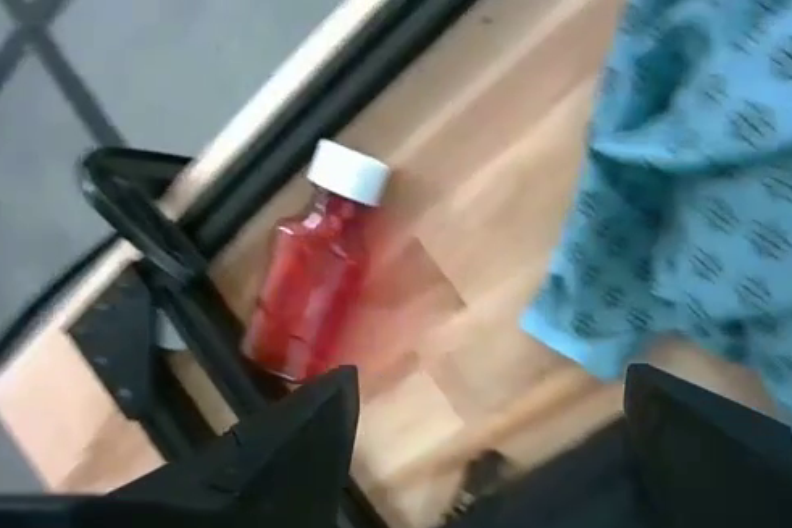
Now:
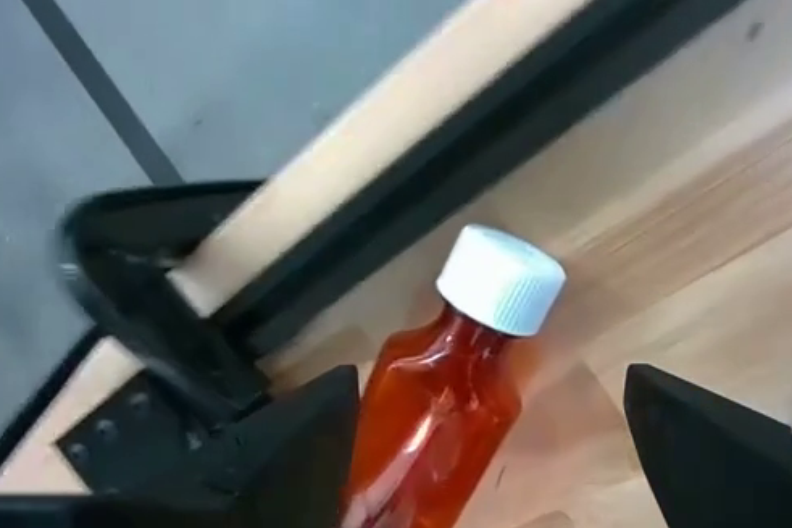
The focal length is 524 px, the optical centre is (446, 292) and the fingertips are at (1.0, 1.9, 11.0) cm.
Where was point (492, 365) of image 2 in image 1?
[344, 226]
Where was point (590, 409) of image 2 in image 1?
[422, 271]
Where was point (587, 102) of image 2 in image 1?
[393, 67]
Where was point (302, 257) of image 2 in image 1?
[230, 177]
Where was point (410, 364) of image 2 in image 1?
[291, 225]
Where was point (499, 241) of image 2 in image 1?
[348, 149]
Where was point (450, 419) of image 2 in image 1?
[323, 263]
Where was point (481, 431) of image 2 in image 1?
[344, 272]
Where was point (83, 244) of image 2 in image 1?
[93, 170]
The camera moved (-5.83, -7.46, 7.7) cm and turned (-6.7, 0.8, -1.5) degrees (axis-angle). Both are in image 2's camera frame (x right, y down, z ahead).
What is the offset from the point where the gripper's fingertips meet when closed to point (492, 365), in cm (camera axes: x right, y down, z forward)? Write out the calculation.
In image 1: (344, 226)
Lens distortion: small
Corrected for the turn = (344, 226) rotated by (6.7, -0.8, 1.5) degrees = (337, 159)
Parallax in y = 159 - 365 = -206 px
Pixels from centre = 159 - 292 = -133 px
Depth = (focal length × move down - pixels from centre × move ahead) / parallax = (524 × (-7.46) - (-133) × 7.7) / (-206) = (-3909.04 - (-1024.1)) / (-206) = -2884.94 / (-206) = 14.0 cm
Right of the camera = (x - centre x) × depth / focal length = (492 - 446) × 14.0 / 524 = 1.2 cm
Down from the camera = (y - centre y) × depth / focal length = (365 - 292) × 14.0 / 524 = 2.0 cm
Offset = (right, down, depth) - fingertips = (1.2, 2.0, 14.0) - (1.0, 1.9, 11.0) = (0.2, 0.1, 3.0) cm
Would the fingertips close on that exact spot? no
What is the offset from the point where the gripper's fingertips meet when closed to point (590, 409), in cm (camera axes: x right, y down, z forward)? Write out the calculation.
In image 1: (422, 271)
Lens distortion: small
Corrected for the turn = (422, 271) rotated by (6.7, -0.8, 1.5) degrees = (416, 208)
Parallax in y = 208 - 409 = -201 px
Pixels from centre = 208 - 292 = -84 px
Depth = (focal length × move down - pixels from centre × move ahead) / parallax = (524 × (-7.46) - (-84) × 7.7) / (-201) = (-3909.04 - (-646.8)) / (-201) = -3262.24 / (-201) = 16.2 cm
Right of the camera = (x - centre x) × depth / focal length = (590 - 446) × 16.2 / 524 = 4.5 cm
Down from the camera = (y - centre y) × depth / focal length = (409 - 292) × 16.2 / 524 = 3.6 cm
Offset = (right, down, depth) - fingertips = (4.5, 3.6, 16.2) - (1.0, 1.9, 11.0) = (3.5, 1.7, 5.2) cm
Would the fingertips close on that exact spot? no
